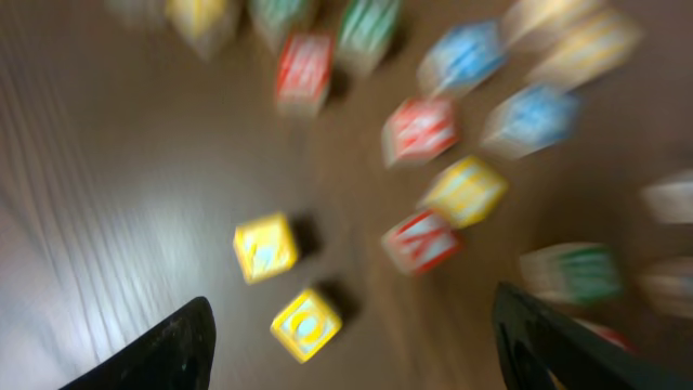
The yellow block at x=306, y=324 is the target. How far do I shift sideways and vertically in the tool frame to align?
left by 2.1 centimetres / down by 8.1 centimetres
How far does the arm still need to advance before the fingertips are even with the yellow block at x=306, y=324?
~8.0 centimetres
